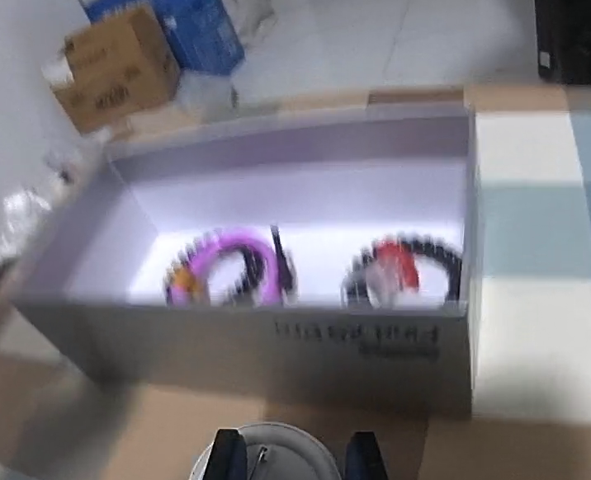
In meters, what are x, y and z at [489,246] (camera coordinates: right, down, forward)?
(0.085, 0.001, 0.213)

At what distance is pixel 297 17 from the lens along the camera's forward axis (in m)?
1.666

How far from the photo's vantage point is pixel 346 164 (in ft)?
0.725

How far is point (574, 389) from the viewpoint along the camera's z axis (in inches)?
6.10

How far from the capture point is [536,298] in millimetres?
187

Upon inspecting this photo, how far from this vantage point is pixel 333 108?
334mm

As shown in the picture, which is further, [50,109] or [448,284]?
[50,109]

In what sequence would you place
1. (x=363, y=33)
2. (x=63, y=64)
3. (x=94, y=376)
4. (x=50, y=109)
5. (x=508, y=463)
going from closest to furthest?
(x=508, y=463)
(x=94, y=376)
(x=63, y=64)
(x=50, y=109)
(x=363, y=33)

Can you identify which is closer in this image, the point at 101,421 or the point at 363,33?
the point at 101,421

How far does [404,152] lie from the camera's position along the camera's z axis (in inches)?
8.16

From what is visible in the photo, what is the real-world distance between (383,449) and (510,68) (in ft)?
3.802

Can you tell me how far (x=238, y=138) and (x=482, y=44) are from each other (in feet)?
3.954

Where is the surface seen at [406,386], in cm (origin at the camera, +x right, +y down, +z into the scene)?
(3.6, 4.6, 15.5)

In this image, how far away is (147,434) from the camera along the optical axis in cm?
19.8

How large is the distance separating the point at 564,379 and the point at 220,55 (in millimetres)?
1410

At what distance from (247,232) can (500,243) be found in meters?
0.118

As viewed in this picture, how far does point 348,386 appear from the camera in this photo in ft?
0.541

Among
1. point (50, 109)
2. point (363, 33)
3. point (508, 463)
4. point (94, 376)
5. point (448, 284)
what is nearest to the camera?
point (508, 463)

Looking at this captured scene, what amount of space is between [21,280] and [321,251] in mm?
138

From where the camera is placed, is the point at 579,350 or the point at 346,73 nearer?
the point at 579,350

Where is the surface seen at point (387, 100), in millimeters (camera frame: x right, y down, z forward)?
(60, -93, 324)

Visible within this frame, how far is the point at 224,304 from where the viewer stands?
148 millimetres

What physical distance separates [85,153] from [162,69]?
27.0 centimetres
